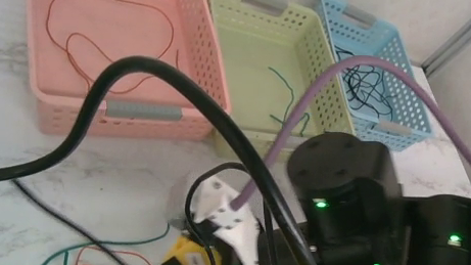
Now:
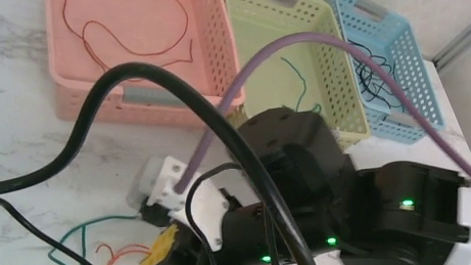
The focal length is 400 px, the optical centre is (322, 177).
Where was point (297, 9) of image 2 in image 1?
[285, 18]
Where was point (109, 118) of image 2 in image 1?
[93, 131]
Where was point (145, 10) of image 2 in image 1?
[131, 21]
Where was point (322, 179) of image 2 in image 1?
moved
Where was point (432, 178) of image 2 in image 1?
moved
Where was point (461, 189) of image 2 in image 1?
moved
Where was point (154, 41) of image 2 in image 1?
[140, 52]
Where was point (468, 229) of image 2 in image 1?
moved
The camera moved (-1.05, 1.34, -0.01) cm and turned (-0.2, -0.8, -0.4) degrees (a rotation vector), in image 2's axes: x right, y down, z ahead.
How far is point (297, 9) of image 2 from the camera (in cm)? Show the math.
Match in image 1: (285, 18)
Lens distortion: small
With the camera's turn undone = (285, 18) rotated by (0.2, 0.8, 0.4) degrees = (292, 16)
Shift in y = 16 - 9 = 7 px, too small to triangulate
Depth by eye: about 71.4 cm
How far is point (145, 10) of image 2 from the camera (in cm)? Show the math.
Match in image 1: (131, 21)
Lens distortion: small
With the camera's turn undone = (131, 21) rotated by (0.2, 0.8, 0.4) degrees = (139, 19)
Shift in y = 19 - 10 = 9 px, too small to triangulate
Depth by eye: about 58.7 cm
